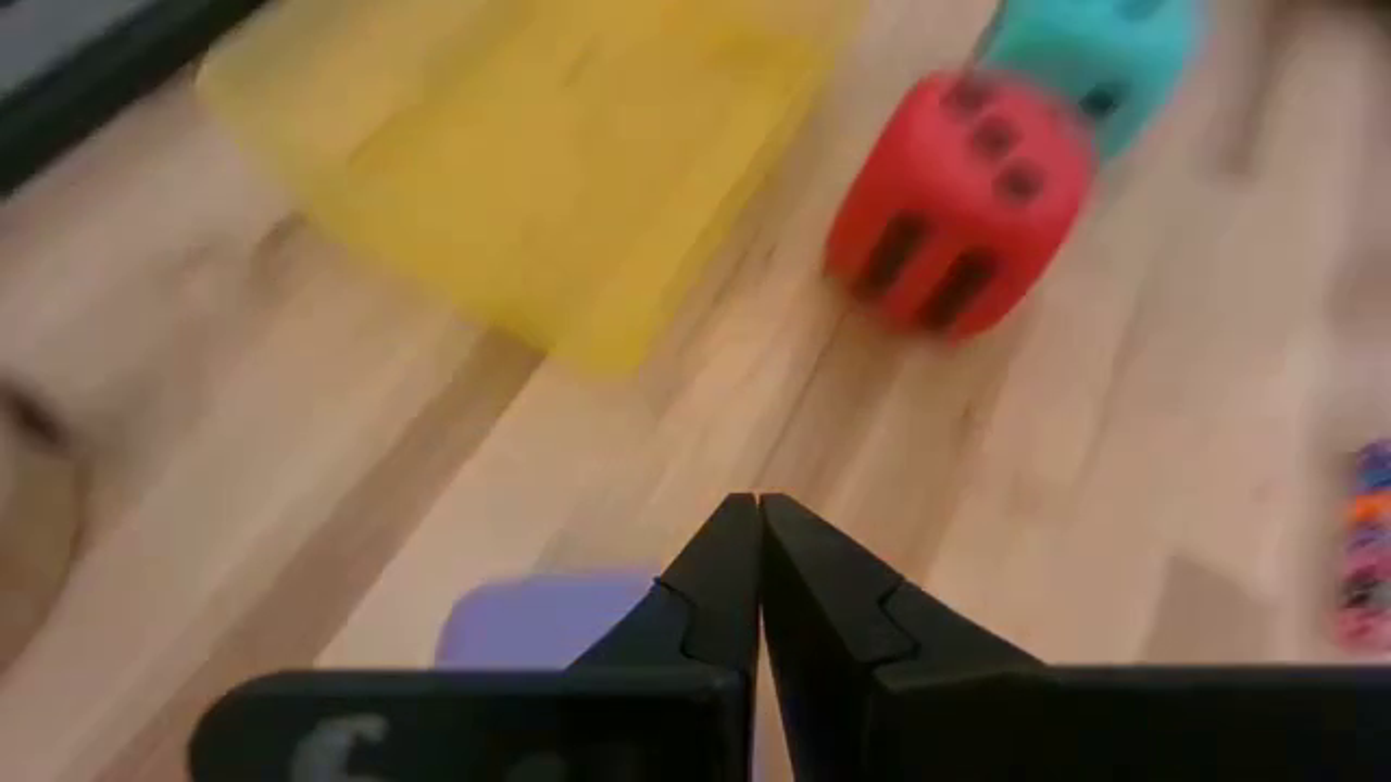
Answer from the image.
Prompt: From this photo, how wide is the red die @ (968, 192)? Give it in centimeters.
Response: 7.6 cm

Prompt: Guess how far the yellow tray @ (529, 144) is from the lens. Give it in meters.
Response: 0.334 m

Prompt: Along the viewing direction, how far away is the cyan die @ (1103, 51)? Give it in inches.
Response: 11.8 in

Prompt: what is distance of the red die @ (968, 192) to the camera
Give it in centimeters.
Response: 24.9 cm

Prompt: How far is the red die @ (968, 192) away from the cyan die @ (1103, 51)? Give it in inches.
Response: 4.7 in

